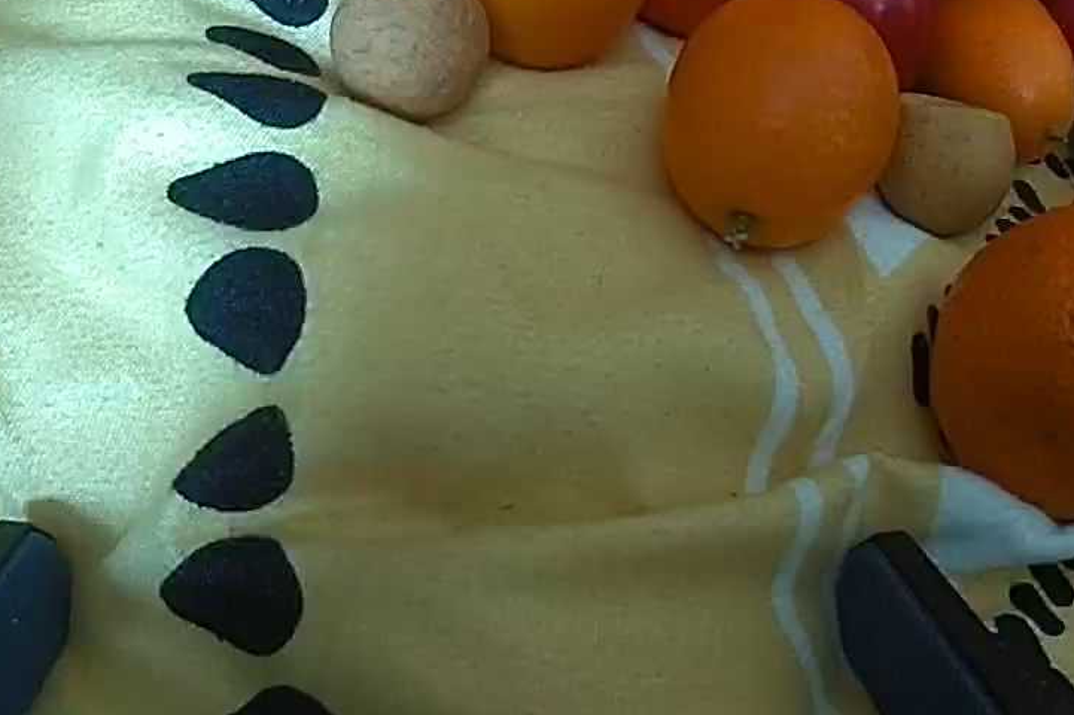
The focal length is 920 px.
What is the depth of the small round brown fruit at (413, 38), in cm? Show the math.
Physical size ≈ 2.2 cm
Opposite edges: (340, 6), (482, 69)
Size in pixels = √((482 − 340)² + (69 − 6)²) = 155 px
Distance from the camera = focal length × physical size / size in pixels = 920 × 2.2 / 155 = 13.1 cm
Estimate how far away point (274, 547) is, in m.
0.085
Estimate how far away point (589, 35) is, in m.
0.136
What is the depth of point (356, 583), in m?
0.082
